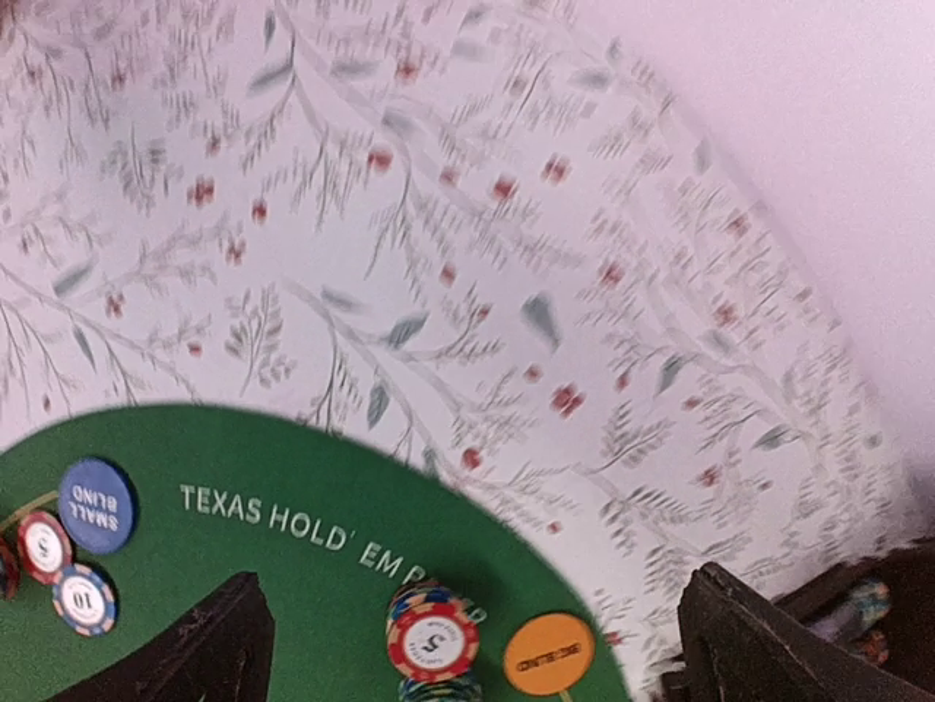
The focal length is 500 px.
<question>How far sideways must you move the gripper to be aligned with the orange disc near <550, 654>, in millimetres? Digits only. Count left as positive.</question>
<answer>-41</answer>
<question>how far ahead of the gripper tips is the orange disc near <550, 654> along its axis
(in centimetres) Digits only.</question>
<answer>7.5</answer>
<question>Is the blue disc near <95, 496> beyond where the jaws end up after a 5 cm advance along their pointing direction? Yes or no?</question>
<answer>Yes</answer>
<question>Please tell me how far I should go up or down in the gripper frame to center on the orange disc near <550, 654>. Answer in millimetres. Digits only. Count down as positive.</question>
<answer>156</answer>
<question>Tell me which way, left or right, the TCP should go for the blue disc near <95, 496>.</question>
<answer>left</answer>
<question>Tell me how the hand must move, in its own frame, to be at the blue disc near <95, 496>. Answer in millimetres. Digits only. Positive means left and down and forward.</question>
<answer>(190, 64, 84)</answer>
